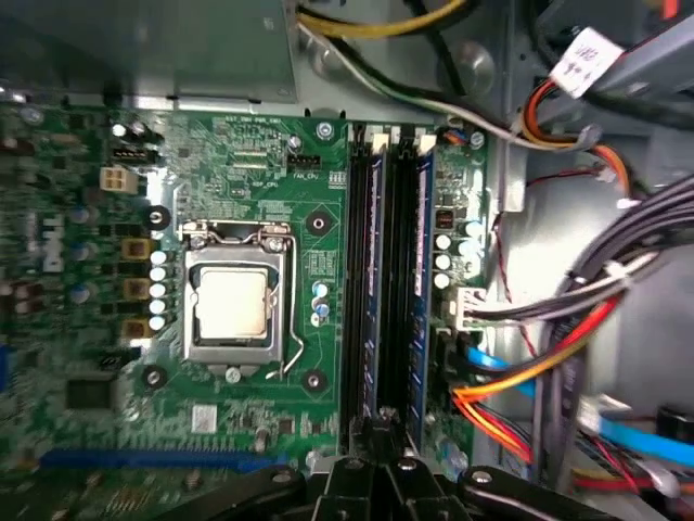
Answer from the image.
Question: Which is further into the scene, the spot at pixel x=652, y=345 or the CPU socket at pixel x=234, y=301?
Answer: the spot at pixel x=652, y=345

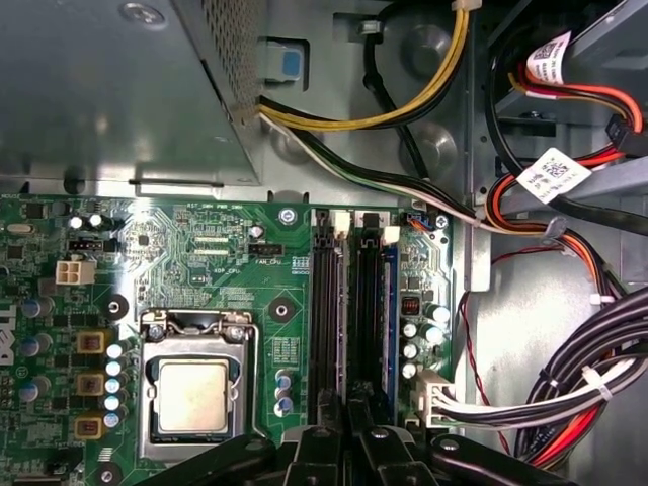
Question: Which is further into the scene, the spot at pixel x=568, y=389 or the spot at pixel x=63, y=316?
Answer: the spot at pixel x=63, y=316

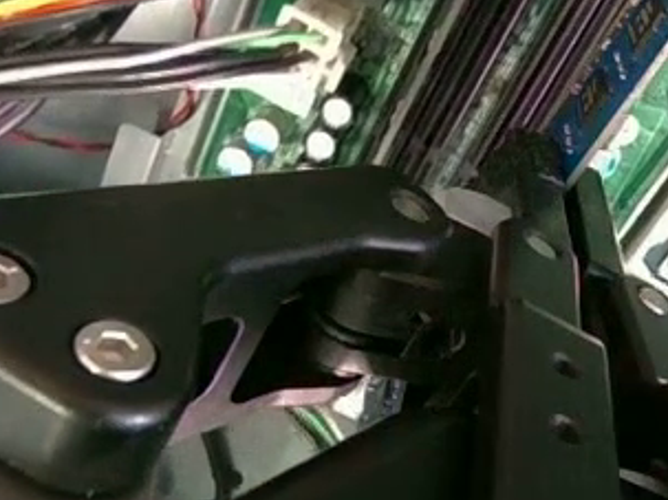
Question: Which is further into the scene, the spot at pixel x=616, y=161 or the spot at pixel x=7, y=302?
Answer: the spot at pixel x=616, y=161

